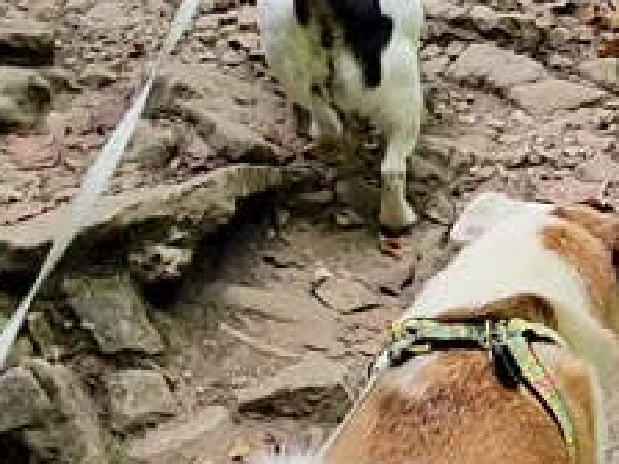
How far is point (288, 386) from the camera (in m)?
4.262
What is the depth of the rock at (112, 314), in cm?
432.8
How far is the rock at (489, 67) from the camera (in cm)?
598.8
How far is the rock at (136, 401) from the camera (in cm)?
418.4
